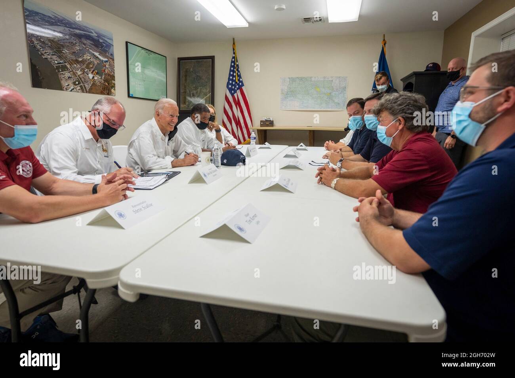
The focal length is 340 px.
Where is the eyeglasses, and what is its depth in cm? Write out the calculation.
Position in the image: (473, 90)
Endpoints: (459, 93), (505, 87)
Size in the image = sqrt((505 - 459)^2 + (93 - 87)^2) = 46 px
Real size ≈ 12.0 cm
Distance = focal length * real size / size in the image = 340 * 12.0 / 46 = 88.7 cm
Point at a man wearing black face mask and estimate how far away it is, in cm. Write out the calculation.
Position in the image: (447, 108)
Endpoints: (454, 164), (455, 57)
Size in the image = sqrt((455 - 454)^2 + (164 - 57)^2) = 107 px
Real size ≈ 103.3 cm
Distance = focal length * real size / size in the image = 340 * 103.3 / 107 = 328.2 cm
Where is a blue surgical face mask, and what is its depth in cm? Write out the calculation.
Position in the image: (467, 123)
Endpoints: (460, 138), (502, 89)
Size in the image = sqrt((502 - 460)^2 + (138 - 89)^2) = 65 px
Real size ≈ 17.1 cm
Distance = focal length * real size / size in the image = 340 * 17.1 / 65 = 89.4 cm
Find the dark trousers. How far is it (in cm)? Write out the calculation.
Position in the image: (453, 150)
Endpoints: (437, 131), (461, 161)
Size in the image = sqrt((461 - 437)^2 + (161 - 131)^2) = 38 px
Real size ≈ 36.4 cm
Distance = focal length * real size / size in the image = 340 * 36.4 / 38 = 325.7 cm
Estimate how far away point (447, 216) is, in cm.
75.5
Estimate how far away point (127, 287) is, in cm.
80.0
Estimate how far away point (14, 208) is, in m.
1.05
